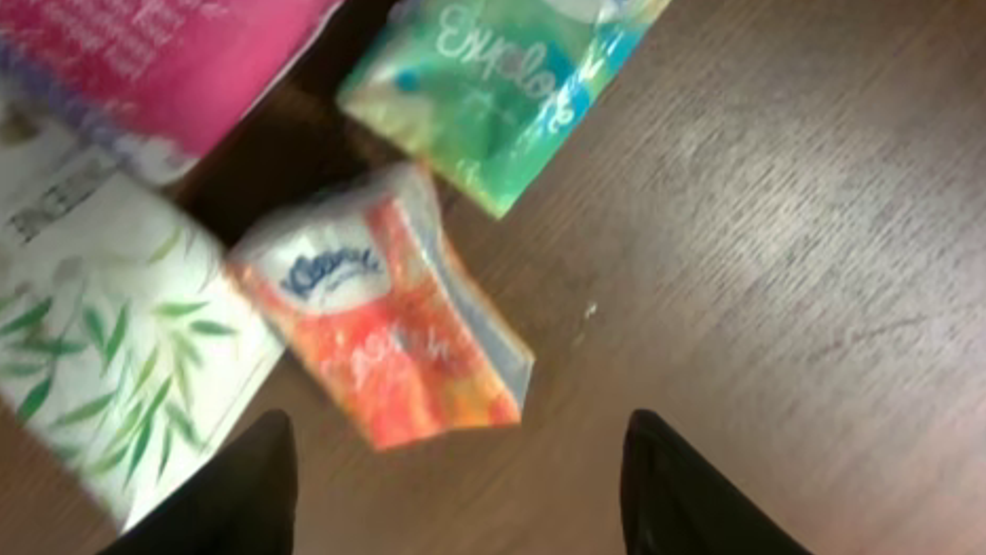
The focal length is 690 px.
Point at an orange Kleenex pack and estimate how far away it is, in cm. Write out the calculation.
Pixel: (385, 332)
Endpoints: (307, 368), (469, 276)
Span in pixels = sqrt((469 - 307)^2 + (368 - 276)^2) = 186 px
Actual span: about 5.1 cm
Depth = focal length * actual span / span in pixels = 690 * 5.1 / 186 = 18.9 cm
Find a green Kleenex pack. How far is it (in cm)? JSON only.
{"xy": [507, 32], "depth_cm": 15.4}
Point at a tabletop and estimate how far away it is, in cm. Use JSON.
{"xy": [877, 243], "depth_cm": 23.5}
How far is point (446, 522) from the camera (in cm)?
23.7
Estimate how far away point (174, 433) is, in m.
0.16
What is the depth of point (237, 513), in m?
0.07
